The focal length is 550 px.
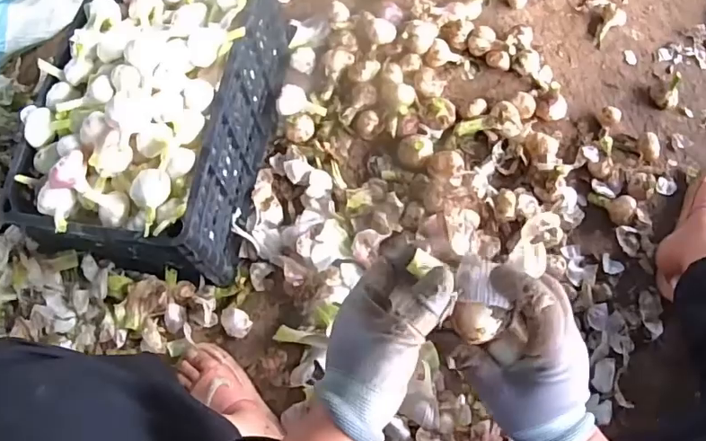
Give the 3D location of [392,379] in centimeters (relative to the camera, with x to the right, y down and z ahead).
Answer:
(2.5, 10.1, 34.0)

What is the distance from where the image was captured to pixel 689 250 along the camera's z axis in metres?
0.681

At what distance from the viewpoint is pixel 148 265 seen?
758 mm

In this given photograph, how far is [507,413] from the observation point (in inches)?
13.42

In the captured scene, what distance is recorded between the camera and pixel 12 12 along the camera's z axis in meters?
0.846

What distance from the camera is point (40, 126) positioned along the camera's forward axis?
0.636 metres

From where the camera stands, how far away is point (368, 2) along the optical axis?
3.154 feet

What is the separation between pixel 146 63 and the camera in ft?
2.096

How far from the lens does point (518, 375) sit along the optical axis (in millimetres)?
349

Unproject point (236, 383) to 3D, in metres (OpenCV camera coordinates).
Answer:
(-0.166, 0.222, 0.734)

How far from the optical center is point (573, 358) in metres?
0.349
